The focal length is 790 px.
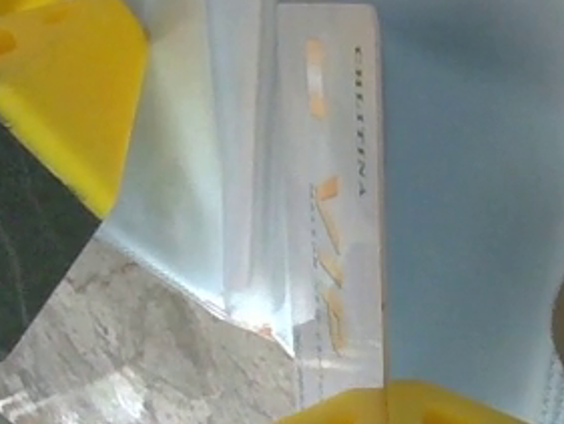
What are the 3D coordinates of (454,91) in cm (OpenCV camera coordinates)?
(2.6, -1.8, 11.7)

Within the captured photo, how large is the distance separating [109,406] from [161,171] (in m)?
0.097

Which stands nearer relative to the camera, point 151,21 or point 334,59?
point 334,59

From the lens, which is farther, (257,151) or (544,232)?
(257,151)

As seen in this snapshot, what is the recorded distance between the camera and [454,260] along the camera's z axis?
4.95 inches

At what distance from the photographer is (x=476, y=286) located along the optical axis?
12.4 cm

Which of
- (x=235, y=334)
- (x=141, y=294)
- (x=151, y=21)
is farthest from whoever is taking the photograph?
(x=141, y=294)

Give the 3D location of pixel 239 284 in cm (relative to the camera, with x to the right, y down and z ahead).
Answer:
(-0.8, 1.4, 16.1)

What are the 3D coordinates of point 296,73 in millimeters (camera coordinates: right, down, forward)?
(2, -22, 123)

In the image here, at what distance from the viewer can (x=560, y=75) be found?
4.05 inches

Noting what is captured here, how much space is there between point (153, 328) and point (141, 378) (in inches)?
0.78

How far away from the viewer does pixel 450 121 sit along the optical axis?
0.389 ft

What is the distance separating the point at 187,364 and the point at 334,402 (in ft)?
0.391

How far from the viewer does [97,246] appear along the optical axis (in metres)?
0.222

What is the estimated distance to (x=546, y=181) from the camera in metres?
0.110

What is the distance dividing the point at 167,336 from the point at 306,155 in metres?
0.099

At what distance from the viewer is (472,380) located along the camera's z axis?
0.129 metres

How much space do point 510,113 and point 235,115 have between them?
0.060 meters

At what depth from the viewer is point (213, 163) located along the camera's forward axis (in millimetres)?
159

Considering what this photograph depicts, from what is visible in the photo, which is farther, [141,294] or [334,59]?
[141,294]

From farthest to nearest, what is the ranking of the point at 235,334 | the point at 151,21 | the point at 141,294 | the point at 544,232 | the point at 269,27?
the point at 141,294 > the point at 235,334 > the point at 151,21 > the point at 269,27 > the point at 544,232

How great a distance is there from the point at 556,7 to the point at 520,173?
25 millimetres

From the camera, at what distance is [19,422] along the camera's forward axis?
297 mm
